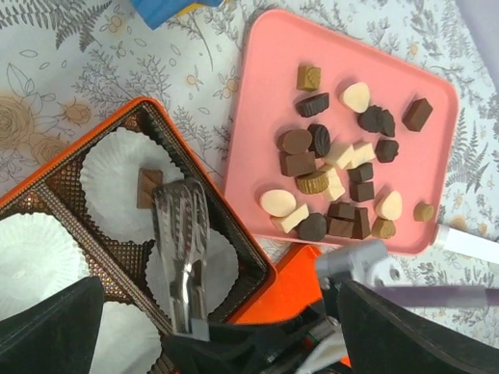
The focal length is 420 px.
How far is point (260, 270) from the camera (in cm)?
39.1
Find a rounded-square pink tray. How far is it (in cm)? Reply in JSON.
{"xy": [290, 42], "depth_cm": 41.7}
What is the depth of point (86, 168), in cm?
32.8
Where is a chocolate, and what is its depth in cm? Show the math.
Position in the image: (309, 106)
Edge pixels: (298, 111), (329, 99)
Size in pixels = √((329 - 298)² + (111 - 99)²) = 33 px
Real size ≈ 3.5 cm
Depth = focal length × real size / size in pixels = 420 × 3.5 / 33 = 44.5 cm
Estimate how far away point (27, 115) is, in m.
0.326
